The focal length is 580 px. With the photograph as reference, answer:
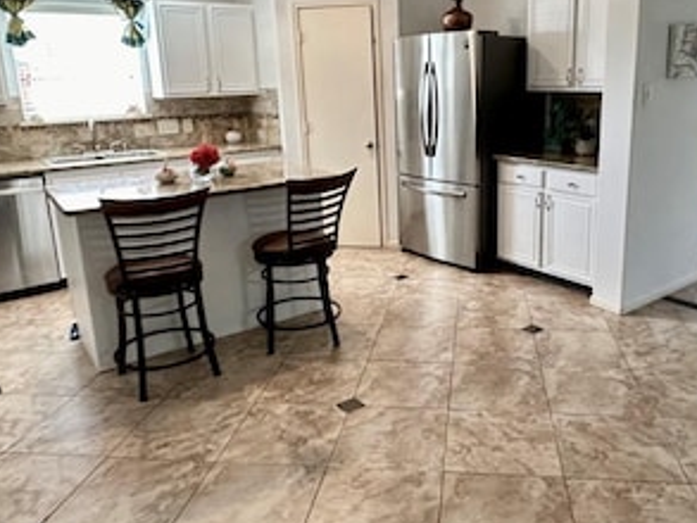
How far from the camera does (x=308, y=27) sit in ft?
16.3

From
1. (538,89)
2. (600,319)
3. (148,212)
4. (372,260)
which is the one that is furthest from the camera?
(372,260)

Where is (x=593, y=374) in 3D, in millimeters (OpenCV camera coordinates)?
(1295, 578, 2962)

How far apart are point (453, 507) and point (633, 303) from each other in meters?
2.18

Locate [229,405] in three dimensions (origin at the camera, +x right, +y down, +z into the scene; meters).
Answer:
(-0.54, 0.68, 3.00)

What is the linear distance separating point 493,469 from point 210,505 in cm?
109

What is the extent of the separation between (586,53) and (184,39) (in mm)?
3395

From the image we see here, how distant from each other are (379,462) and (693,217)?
9.63 ft

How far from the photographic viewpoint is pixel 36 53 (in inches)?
197

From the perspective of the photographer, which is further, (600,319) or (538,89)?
(538,89)

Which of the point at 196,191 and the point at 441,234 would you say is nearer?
the point at 196,191

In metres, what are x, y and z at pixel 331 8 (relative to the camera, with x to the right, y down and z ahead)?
(-0.11, -2.19, 4.89)

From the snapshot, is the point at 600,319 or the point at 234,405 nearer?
the point at 234,405

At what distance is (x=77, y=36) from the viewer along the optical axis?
5139mm

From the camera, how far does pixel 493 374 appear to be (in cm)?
305

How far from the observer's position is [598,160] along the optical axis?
373 cm

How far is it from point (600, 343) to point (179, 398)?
2299mm

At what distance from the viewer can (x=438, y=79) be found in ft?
14.1

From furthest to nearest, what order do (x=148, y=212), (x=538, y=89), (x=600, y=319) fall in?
(x=538, y=89) → (x=600, y=319) → (x=148, y=212)

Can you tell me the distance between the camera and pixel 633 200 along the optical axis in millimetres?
3442

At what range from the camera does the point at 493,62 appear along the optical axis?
4.10 m

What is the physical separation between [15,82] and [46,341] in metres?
2.25

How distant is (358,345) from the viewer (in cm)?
350
